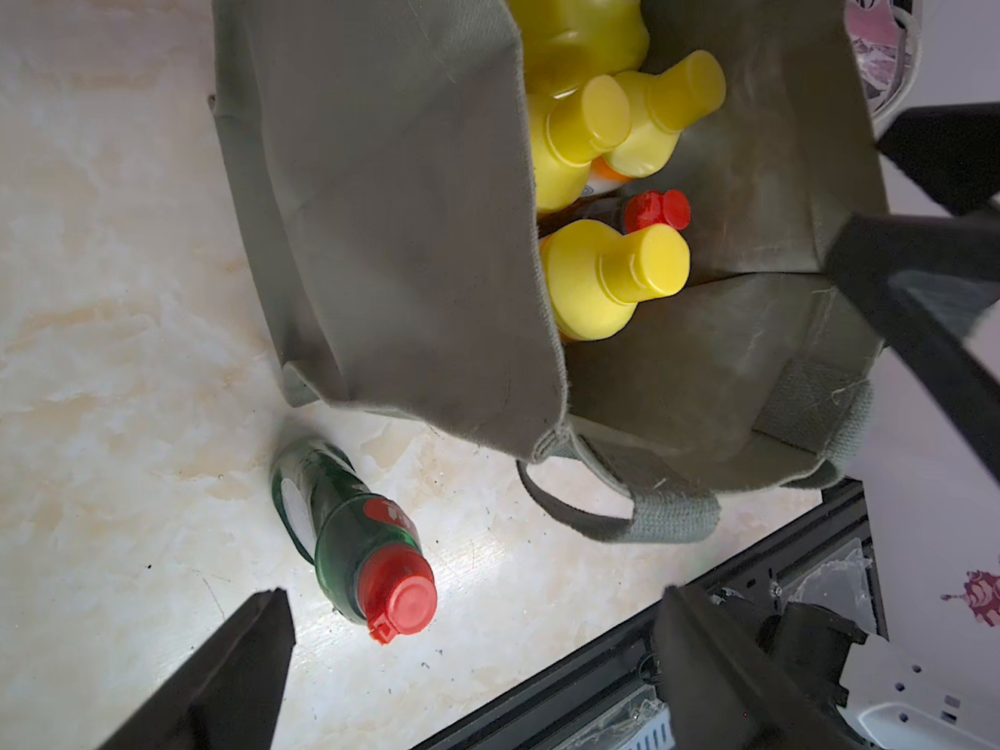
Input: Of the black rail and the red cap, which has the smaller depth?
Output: the red cap
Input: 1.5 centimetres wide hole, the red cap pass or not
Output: no
